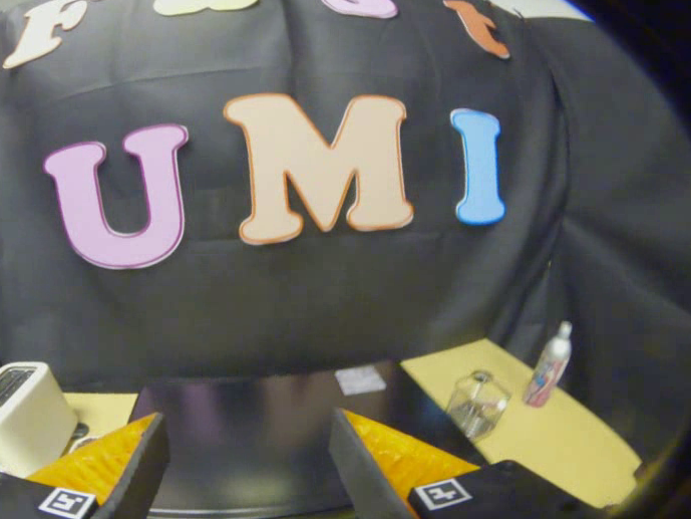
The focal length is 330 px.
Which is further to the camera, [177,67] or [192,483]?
[177,67]

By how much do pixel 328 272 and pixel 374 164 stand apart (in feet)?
0.87

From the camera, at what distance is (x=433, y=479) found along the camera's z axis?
0.262 ft

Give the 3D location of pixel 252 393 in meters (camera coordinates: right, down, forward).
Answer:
(-0.096, 0.168, 0.322)

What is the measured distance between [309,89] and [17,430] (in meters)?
0.82

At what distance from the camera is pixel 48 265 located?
463mm

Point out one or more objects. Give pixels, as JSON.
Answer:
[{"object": "yellow table", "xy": [564, 439]}]

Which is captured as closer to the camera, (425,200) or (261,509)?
(261,509)

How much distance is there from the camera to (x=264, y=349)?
64.8cm

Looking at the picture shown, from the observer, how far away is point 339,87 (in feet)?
1.88

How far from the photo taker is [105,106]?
43.8 centimetres

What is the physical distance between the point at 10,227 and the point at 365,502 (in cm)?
78.2

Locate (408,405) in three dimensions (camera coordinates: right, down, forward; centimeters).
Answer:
(7.5, 16.6, 30.7)

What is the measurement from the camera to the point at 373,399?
31.8cm

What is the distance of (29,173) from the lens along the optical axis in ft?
1.33

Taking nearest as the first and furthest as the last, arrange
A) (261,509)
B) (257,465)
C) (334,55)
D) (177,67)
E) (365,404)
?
(261,509) → (257,465) → (365,404) → (177,67) → (334,55)

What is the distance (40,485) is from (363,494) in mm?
104

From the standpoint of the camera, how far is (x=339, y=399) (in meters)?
0.32
